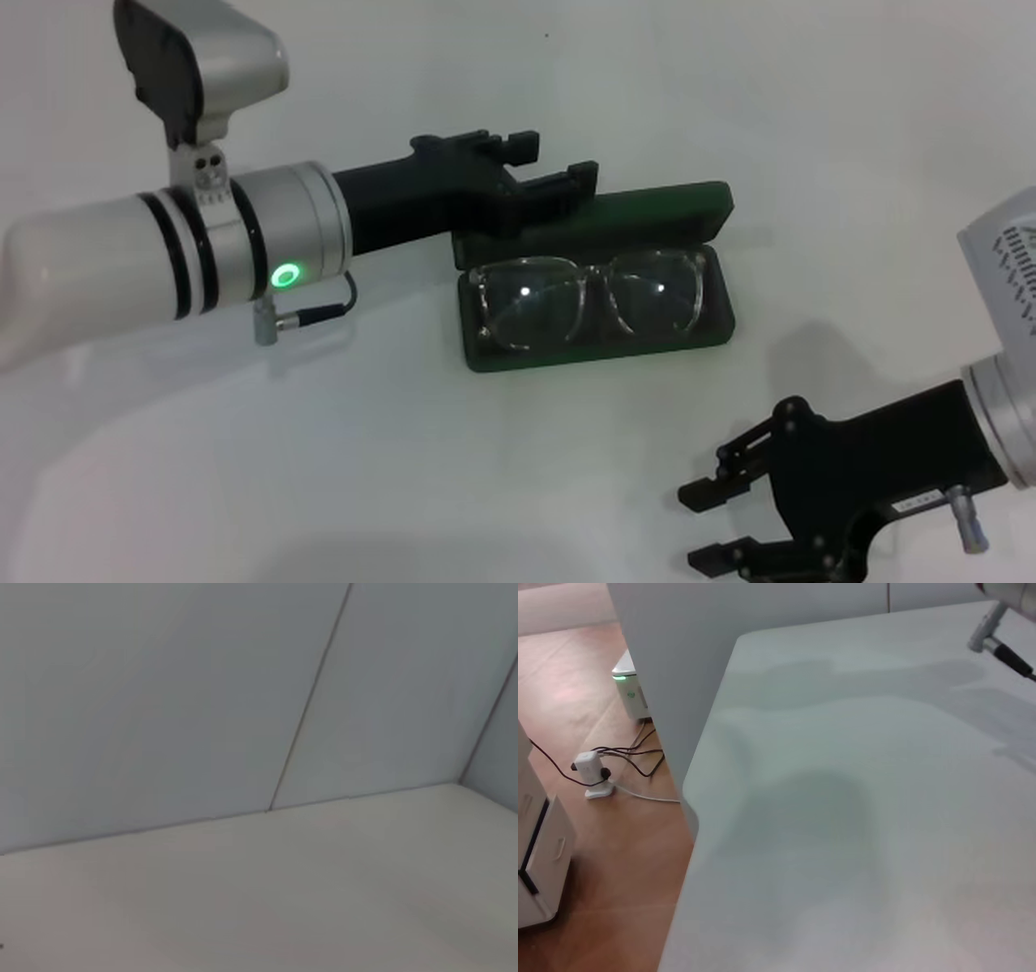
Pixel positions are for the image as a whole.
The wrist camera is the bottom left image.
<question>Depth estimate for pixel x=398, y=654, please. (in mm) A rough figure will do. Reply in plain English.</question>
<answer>Relative to the camera, pixel x=398, y=654 sits at a depth of 557 mm.</answer>
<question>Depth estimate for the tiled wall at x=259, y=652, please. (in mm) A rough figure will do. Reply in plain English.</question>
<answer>Relative to the camera, the tiled wall at x=259, y=652 sits at a depth of 421 mm.</answer>
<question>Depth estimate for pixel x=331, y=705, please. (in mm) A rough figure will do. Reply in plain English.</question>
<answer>Relative to the camera, pixel x=331, y=705 sits at a depth of 518 mm.</answer>
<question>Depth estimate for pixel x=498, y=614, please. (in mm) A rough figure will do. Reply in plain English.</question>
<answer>Relative to the camera, pixel x=498, y=614 sits at a depth of 661 mm.</answer>
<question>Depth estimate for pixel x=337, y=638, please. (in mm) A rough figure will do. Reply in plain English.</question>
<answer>Relative to the camera, pixel x=337, y=638 sits at a depth of 477 mm.</answer>
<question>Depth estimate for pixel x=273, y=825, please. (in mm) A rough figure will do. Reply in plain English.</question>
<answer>Relative to the camera, pixel x=273, y=825 sits at a depth of 530 mm.</answer>
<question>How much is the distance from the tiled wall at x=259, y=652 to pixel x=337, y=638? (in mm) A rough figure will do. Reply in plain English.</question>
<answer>The tiled wall at x=259, y=652 and pixel x=337, y=638 sit about 82 mm from each other.</answer>
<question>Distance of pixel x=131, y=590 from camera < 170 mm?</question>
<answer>no</answer>
